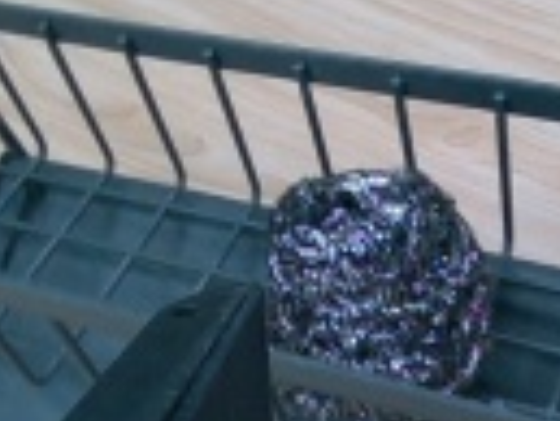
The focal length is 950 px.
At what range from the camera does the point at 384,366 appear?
0.197 m

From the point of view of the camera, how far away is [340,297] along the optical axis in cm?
19.6

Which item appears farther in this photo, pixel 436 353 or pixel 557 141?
pixel 557 141

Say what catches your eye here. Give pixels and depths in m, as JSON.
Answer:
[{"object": "shiny steel-wool scrubber ball", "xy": [375, 301], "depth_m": 0.195}]

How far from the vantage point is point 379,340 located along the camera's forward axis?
0.647 feet

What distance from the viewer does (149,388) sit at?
0.276 ft

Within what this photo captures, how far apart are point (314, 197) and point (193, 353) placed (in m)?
0.121

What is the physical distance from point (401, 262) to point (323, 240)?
0.055 feet

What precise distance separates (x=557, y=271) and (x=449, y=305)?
0.245 ft

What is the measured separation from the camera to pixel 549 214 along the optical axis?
1.072 ft

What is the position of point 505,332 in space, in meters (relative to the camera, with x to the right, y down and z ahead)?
(0.062, 0.033, 0.253)

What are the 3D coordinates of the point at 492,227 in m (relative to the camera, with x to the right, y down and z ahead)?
(0.075, 0.006, 0.328)

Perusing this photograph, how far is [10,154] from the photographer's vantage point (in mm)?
348

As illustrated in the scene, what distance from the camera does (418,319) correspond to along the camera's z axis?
0.197 meters

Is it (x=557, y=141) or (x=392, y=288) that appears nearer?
(x=392, y=288)

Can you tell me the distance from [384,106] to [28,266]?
0.492ft

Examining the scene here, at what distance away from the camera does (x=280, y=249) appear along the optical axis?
204 millimetres

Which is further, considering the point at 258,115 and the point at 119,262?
the point at 258,115
